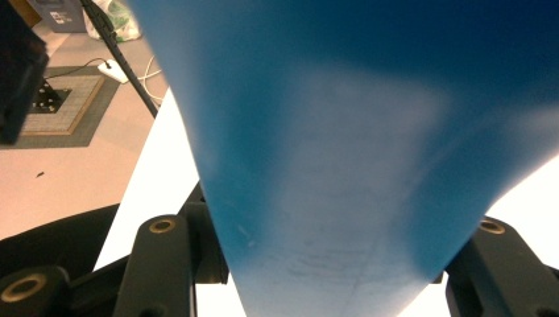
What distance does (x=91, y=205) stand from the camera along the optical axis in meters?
1.142

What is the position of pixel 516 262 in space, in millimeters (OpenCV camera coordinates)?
(52, 23, 62)

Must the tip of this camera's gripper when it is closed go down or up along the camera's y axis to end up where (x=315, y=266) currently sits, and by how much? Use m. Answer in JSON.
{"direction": "down", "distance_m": 0.018}

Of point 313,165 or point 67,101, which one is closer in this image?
point 313,165

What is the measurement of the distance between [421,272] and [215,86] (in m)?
0.065

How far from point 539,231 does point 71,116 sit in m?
1.800

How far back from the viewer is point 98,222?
376 millimetres

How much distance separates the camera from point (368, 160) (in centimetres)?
4.3

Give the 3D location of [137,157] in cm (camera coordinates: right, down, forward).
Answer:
(-64.0, -0.1, 129.5)

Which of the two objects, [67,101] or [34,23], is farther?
[34,23]

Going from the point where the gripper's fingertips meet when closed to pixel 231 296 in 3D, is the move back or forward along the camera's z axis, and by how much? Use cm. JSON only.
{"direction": "forward", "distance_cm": 13.0}

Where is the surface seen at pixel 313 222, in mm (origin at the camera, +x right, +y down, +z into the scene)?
(6, 12, 54)

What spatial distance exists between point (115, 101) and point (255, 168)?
1789 mm

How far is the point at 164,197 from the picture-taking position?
0.309 metres

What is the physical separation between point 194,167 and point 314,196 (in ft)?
0.995

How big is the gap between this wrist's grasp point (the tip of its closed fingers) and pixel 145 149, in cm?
30.0

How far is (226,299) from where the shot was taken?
24.1 cm

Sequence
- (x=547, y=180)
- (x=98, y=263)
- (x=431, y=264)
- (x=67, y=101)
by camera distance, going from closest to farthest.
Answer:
(x=431, y=264)
(x=98, y=263)
(x=547, y=180)
(x=67, y=101)

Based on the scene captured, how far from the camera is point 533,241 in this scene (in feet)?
0.859

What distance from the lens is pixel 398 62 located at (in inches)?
1.32

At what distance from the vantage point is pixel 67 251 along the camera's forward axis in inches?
13.17

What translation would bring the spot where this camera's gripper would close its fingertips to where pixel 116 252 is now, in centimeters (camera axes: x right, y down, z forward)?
(-16.4, 8.4, 16.0)

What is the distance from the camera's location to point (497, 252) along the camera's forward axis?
65mm

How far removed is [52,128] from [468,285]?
179.6cm

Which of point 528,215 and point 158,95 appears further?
point 158,95

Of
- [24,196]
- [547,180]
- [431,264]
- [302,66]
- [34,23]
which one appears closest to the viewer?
[302,66]

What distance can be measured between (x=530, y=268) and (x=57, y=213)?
143.0cm
